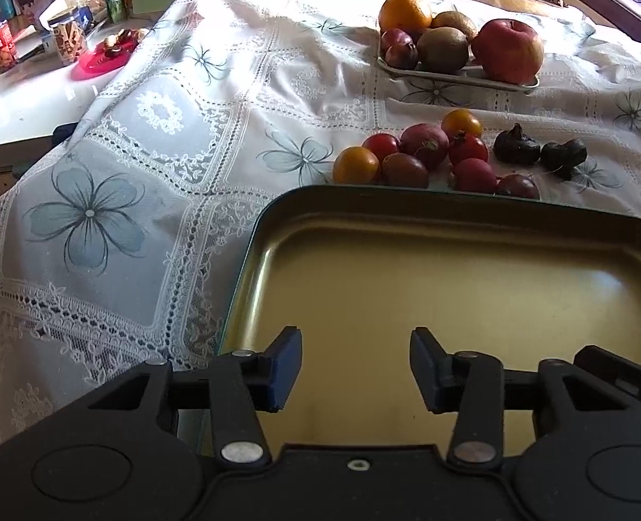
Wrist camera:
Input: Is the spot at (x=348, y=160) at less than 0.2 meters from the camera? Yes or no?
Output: no
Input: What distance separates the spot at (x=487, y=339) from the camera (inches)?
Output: 8.7 inches
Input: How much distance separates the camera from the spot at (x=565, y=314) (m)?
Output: 0.226 meters
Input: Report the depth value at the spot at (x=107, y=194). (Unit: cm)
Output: 21.7 centimeters
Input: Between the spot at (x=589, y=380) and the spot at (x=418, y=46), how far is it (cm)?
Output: 40.7 centimeters
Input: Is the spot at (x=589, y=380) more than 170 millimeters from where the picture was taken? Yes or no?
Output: no
